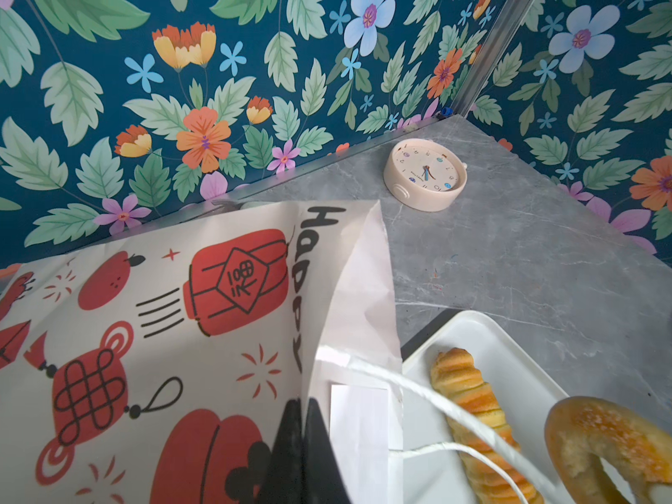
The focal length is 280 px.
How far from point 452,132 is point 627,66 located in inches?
9.90

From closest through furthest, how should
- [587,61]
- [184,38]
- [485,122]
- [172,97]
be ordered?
[184,38], [172,97], [587,61], [485,122]

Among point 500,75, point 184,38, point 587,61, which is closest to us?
point 184,38

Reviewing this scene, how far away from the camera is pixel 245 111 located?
0.36m

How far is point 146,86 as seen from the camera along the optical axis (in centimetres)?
26.6

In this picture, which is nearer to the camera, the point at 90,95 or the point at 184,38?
the point at 90,95

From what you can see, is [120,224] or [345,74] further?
[345,74]

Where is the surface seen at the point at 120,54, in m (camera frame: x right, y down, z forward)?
(-0.197, -0.169, 0.238)

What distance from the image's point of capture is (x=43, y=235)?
284 millimetres

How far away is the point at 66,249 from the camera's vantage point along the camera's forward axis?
31.1cm

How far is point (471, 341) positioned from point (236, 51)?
412 mm

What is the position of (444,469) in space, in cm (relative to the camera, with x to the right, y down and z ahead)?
(9.9, 19.0, 27.2)

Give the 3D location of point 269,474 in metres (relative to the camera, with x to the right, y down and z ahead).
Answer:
(-0.014, 0.045, 0.058)

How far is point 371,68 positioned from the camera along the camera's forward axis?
454 mm

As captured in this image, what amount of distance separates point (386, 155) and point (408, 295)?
0.26 m

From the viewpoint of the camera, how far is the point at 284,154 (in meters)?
0.45

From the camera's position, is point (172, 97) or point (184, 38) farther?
point (172, 97)

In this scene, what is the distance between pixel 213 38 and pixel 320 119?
0.658ft

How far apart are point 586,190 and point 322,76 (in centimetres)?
55.7

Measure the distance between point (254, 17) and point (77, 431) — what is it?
0.36 m

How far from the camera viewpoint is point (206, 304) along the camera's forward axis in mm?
149

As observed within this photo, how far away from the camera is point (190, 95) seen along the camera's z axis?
11.84 inches

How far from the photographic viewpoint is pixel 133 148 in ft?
0.96
